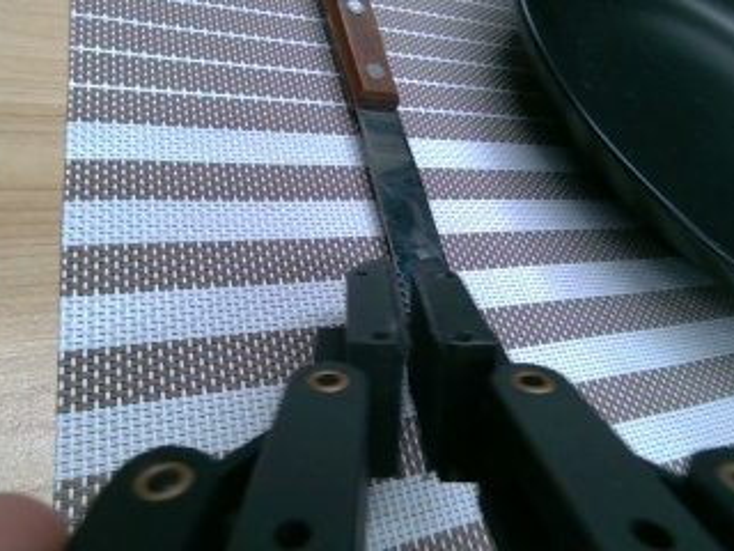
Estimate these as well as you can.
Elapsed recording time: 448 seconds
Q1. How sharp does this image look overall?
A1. It looks rather soft and grainy, with the nearest parts at the bottom a bit blurred.

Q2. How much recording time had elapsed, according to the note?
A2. 448 seconds

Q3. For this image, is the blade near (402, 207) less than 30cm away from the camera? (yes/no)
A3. Yes

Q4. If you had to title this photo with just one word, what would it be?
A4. Knife

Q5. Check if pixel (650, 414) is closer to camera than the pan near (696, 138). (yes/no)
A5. Yes

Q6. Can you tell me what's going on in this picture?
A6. A black gripper reaches toward a wooden-handled utensil with a flat metal blade, lying on a striped woven mat beside a dark, round-rimmed piece of cookware.

